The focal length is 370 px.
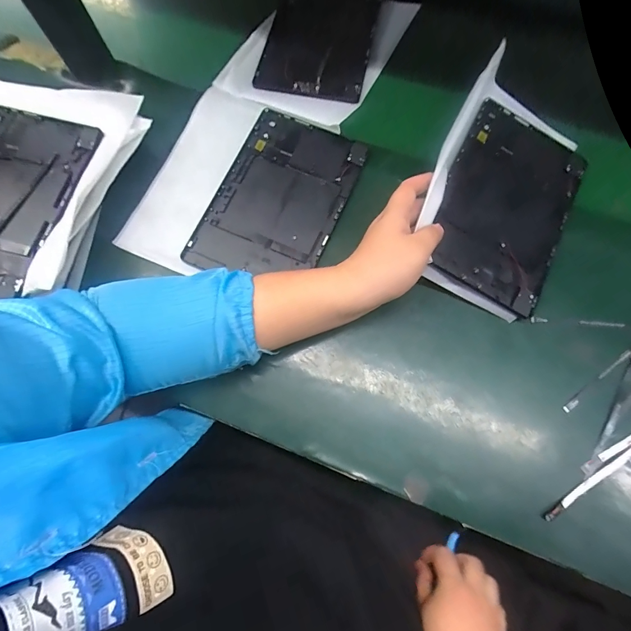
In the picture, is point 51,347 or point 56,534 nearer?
point 56,534

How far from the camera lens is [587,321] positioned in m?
0.418

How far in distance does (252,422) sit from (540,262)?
37.6cm

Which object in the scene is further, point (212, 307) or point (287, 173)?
point (287, 173)

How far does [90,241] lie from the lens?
0.424m

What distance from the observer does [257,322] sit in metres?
0.352

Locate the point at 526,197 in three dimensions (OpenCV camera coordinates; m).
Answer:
(0.257, -0.144, 0.445)

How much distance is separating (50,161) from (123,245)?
129 millimetres

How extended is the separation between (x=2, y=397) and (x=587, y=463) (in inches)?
19.96

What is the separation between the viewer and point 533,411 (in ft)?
1.311

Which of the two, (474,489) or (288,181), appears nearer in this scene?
(474,489)

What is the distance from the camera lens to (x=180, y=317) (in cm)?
34.6

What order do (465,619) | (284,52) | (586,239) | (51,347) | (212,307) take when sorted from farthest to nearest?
(284,52)
(586,239)
(465,619)
(212,307)
(51,347)

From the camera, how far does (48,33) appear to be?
1.444 feet

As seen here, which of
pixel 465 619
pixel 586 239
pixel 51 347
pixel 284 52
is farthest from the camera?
pixel 284 52

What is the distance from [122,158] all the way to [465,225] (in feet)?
1.335

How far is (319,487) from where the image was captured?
426 mm

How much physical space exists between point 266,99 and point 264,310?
0.342 metres

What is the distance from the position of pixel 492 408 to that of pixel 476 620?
0.736 ft

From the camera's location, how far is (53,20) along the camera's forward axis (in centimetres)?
40.7

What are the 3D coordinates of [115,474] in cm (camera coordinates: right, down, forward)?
(-12.7, 10.1, 23.2)

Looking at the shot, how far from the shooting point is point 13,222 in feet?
1.359

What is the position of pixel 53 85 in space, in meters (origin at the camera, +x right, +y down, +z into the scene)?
(-0.346, -0.303, 0.483)
